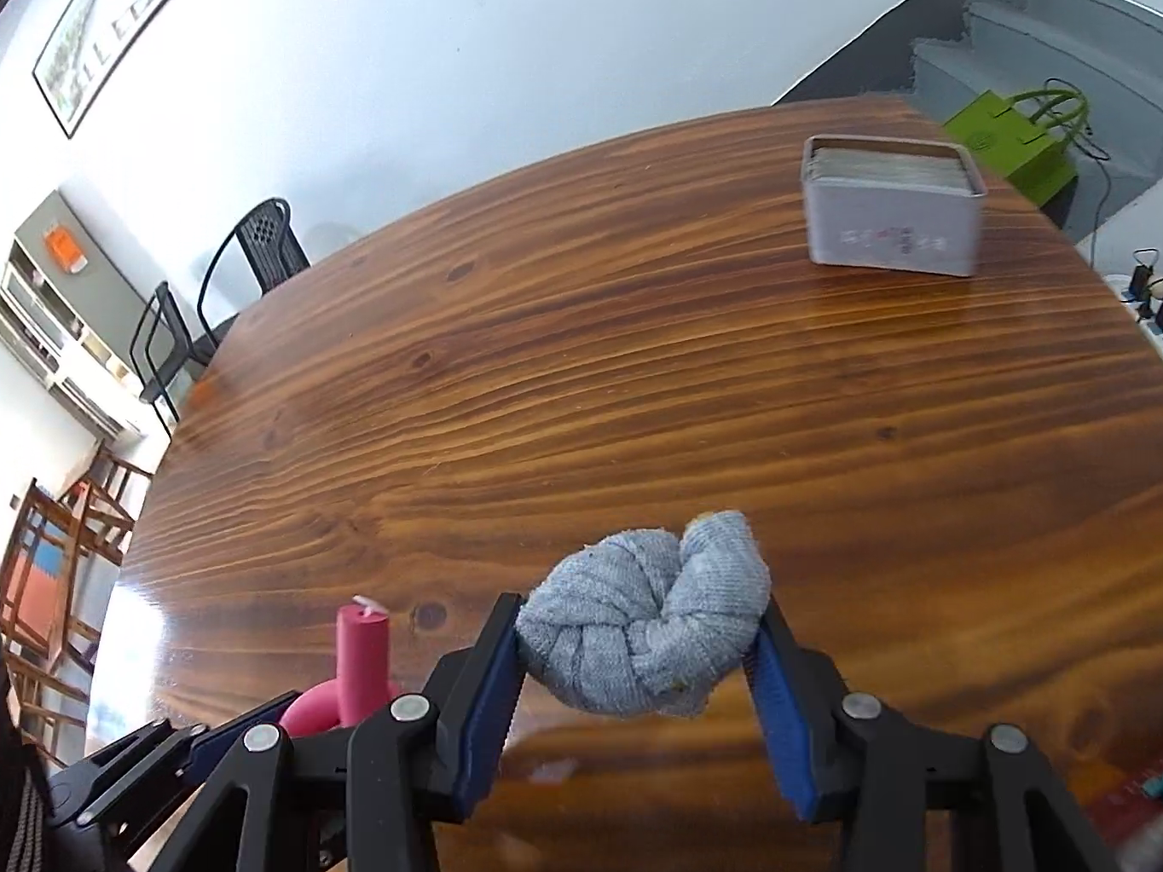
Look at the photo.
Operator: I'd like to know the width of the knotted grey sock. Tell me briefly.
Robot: It measures about 5.2 cm.
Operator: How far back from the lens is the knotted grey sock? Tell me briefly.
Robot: Depth: 10.2 cm.
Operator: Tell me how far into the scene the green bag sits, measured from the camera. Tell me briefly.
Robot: Its depth is about 62.2 cm.
